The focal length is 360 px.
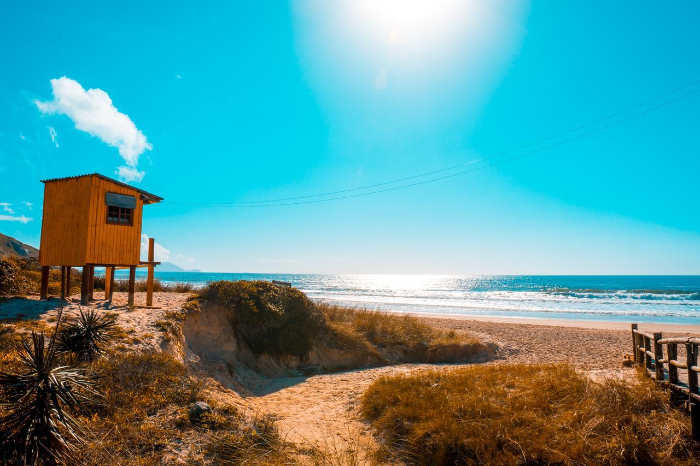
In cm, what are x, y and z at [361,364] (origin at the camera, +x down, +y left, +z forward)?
(485, -41, 1333)

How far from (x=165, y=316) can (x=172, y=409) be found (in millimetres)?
5489

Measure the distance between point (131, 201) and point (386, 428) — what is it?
11282mm

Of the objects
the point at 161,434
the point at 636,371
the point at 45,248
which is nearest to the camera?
the point at 161,434

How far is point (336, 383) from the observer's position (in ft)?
35.7

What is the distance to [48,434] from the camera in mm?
4164

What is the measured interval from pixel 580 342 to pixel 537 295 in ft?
128

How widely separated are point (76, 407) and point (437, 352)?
11.8m

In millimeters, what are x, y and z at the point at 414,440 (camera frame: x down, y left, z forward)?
(3587, -1122, 6246)

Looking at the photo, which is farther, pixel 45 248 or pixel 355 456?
pixel 45 248

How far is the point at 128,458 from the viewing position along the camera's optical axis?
15.3ft

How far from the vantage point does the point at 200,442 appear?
5.38 m

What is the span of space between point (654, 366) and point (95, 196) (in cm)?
1585

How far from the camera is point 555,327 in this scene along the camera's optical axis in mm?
23500

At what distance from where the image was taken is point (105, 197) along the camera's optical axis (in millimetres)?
11922

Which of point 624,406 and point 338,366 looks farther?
point 338,366

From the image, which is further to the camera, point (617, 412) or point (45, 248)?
point (45, 248)

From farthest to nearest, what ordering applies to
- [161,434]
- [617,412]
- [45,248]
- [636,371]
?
[45,248]
[636,371]
[617,412]
[161,434]

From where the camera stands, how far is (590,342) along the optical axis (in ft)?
59.7

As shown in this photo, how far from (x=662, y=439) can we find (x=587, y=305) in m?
40.8

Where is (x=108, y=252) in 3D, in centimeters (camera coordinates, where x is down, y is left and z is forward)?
(64, 805, 1200)

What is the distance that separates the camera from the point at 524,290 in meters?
66.4

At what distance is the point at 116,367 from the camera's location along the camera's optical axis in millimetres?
6492
